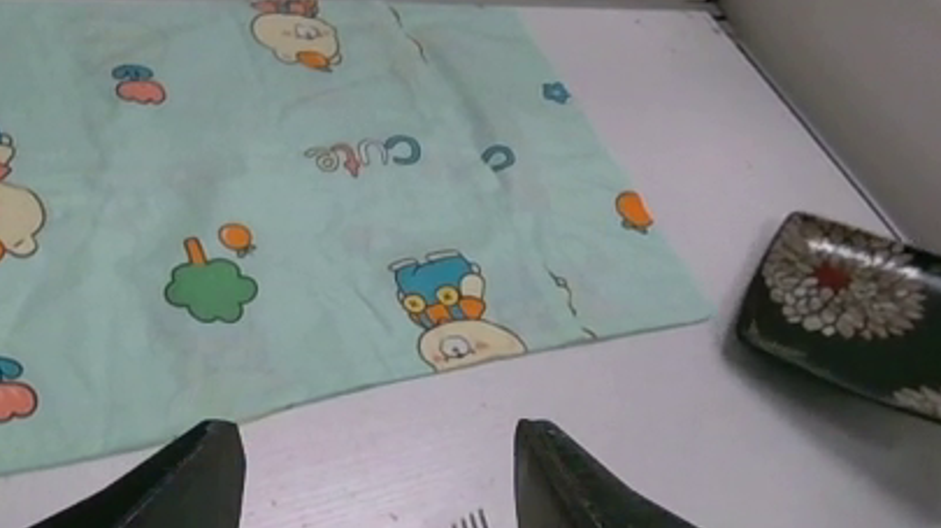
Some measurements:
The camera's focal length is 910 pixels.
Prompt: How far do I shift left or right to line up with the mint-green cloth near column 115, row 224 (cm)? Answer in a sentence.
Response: My estimate is 16.9 cm to the left.

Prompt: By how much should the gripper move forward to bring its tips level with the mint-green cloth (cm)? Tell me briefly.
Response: 31.4 cm forward.

